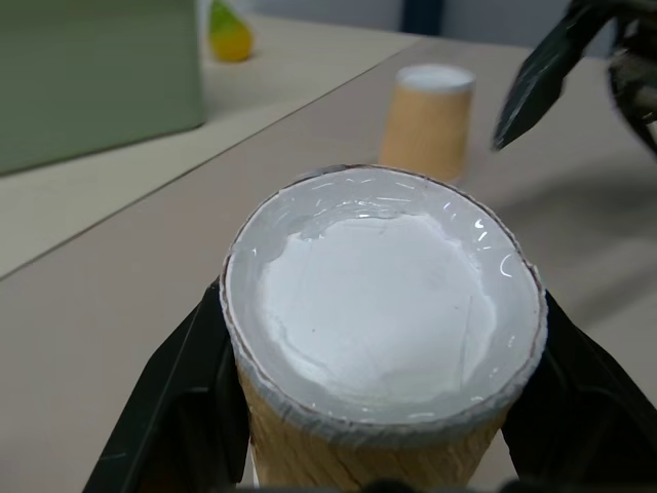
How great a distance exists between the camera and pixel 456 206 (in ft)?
0.242

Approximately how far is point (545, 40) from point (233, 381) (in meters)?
0.193

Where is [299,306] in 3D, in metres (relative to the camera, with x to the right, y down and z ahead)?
(-0.005, 0.009, 0.064)

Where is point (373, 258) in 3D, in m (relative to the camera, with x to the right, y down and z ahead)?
(0.008, 0.002, 0.070)

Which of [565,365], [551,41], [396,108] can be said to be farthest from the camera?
[396,108]

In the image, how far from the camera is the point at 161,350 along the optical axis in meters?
0.064

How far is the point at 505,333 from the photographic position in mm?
62

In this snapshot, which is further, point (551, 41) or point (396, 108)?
point (396, 108)

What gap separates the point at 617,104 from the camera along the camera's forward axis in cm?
20.0

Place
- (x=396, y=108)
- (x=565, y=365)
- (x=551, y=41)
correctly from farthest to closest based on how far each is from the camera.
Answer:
(x=396, y=108) → (x=551, y=41) → (x=565, y=365)

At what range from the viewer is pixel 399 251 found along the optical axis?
0.232 feet

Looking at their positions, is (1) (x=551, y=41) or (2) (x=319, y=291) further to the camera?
(1) (x=551, y=41)

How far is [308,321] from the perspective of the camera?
6.3cm

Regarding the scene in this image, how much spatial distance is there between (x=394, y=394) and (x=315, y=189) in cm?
3.8

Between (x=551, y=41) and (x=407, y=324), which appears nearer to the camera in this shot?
(x=407, y=324)

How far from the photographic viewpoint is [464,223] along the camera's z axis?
0.237ft

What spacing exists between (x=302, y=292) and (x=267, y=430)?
0.073ft

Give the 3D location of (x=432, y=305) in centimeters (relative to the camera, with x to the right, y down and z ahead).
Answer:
(1.7, 0.9, 6.5)

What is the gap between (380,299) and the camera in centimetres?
6.6

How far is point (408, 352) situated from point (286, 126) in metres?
0.402

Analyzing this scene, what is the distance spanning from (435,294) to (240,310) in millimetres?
31

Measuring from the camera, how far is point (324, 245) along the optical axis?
2.78 inches

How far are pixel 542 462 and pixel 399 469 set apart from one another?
2.5cm
